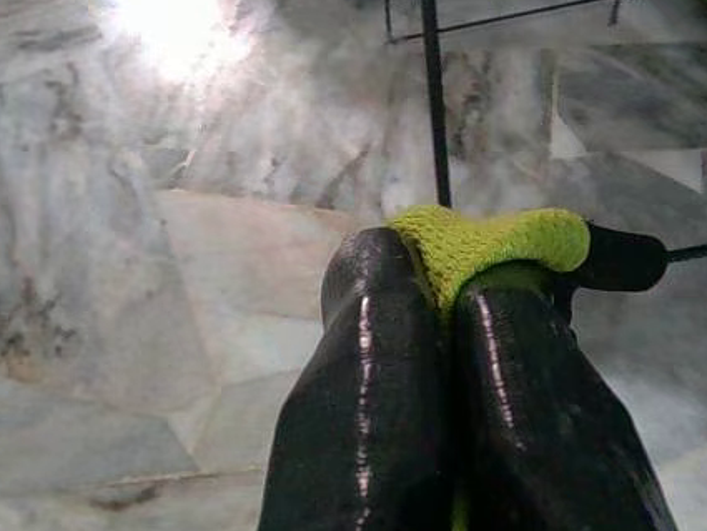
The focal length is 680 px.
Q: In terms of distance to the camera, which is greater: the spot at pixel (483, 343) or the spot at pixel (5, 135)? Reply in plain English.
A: The spot at pixel (5, 135) lies farther out.
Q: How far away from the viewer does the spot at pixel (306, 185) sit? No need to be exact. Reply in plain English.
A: Approximately 1.03 m.
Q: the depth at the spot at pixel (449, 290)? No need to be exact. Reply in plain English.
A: Looks like 0.08 m.
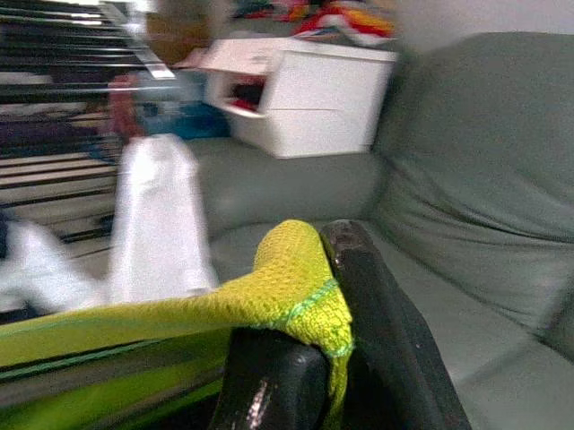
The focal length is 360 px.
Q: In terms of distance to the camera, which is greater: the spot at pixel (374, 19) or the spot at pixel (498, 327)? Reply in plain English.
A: The spot at pixel (374, 19) lies farther out.
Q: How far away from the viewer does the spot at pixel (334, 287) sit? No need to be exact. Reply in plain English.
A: Approximately 0.06 m.
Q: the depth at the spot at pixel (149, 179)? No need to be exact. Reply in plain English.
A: Looks like 0.43 m.
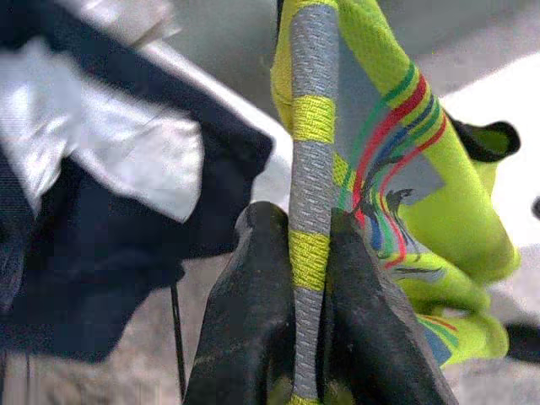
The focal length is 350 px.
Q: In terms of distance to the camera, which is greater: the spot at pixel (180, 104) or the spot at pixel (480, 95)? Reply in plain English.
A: The spot at pixel (480, 95) lies farther out.
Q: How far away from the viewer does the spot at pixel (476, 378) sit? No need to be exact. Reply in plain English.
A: Approximately 0.58 m.
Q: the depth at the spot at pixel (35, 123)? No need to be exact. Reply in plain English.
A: Looks like 0.28 m.
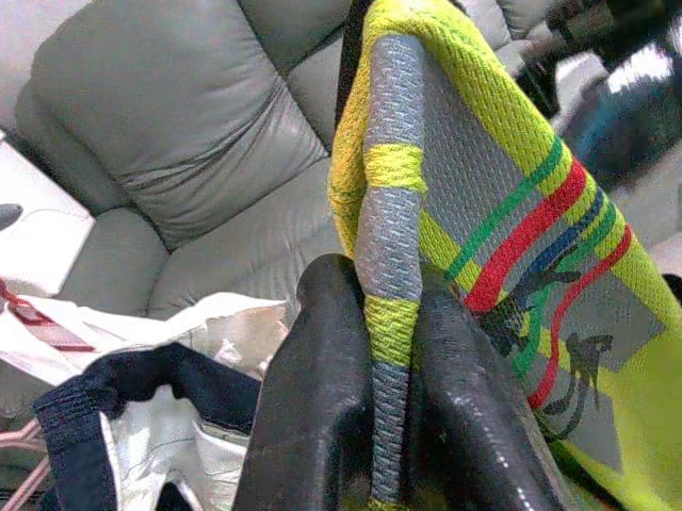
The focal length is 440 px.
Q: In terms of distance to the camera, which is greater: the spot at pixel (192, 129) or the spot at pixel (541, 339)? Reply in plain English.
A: The spot at pixel (192, 129) lies farther out.
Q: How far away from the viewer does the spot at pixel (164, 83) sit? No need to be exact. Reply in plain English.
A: Approximately 0.98 m.
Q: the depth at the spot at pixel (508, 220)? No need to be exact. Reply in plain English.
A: Looks like 0.10 m.
